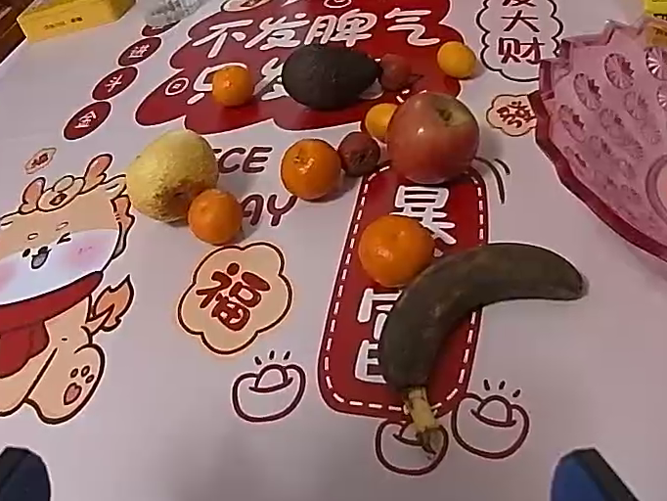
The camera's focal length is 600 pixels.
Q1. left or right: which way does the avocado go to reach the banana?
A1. right

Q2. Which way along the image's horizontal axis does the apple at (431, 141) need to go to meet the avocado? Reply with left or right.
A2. left

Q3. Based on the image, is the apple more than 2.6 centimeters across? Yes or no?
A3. yes

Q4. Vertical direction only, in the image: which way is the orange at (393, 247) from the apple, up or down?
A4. down

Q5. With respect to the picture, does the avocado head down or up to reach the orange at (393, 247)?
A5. down

